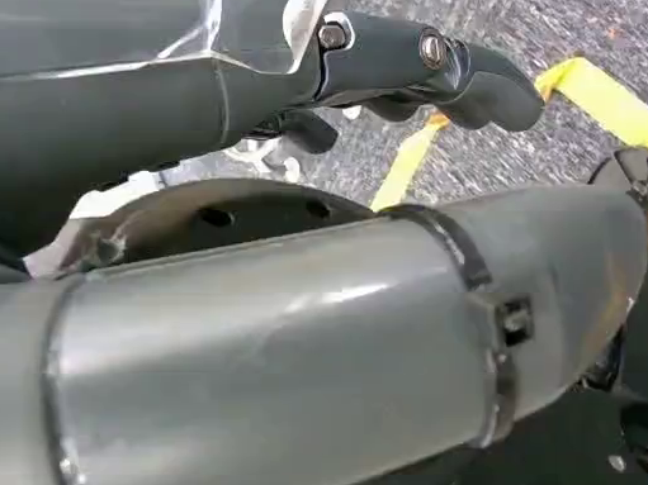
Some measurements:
Operator: how far the point at (407, 152) from the point at (511, 23)
I need it in inches. A rough figure will do.
Robot: 10
Operator: hey which is further back, the point at (586, 19) or the point at (407, 152)
Robot: point at (407, 152)
Operator: Checking: how far is the point at (452, 19) from the point at (586, 19), in inches? A rough figure will do.
Robot: 7
